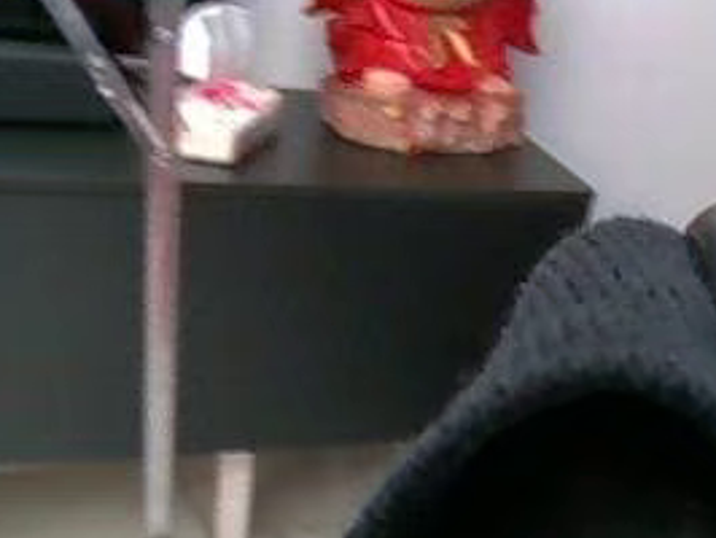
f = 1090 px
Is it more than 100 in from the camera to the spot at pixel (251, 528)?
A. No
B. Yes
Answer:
A
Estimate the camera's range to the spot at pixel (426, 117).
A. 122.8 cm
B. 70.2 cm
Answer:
A
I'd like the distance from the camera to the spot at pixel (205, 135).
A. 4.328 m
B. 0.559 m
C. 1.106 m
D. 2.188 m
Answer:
C
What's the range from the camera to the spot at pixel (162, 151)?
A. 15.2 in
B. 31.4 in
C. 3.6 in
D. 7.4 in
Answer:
B
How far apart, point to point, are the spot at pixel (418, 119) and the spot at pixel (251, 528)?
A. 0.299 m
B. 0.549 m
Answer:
B
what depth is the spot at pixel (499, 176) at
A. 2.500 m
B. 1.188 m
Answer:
B
